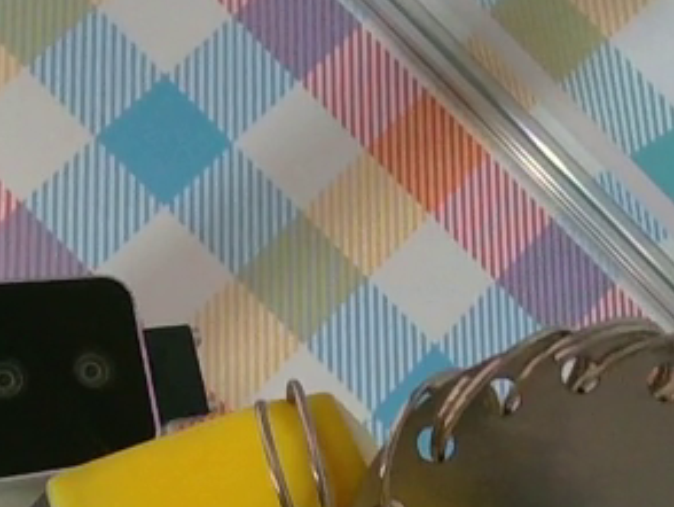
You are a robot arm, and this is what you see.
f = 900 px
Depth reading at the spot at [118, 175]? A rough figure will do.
approximately 81 centimetres
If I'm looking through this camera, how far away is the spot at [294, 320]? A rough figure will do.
approximately 81 centimetres
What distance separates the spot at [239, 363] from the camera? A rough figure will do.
approximately 79 centimetres
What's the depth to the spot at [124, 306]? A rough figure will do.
approximately 19 centimetres
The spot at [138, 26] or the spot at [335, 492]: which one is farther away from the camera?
the spot at [138, 26]
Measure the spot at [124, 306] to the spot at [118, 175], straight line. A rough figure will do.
approximately 63 centimetres
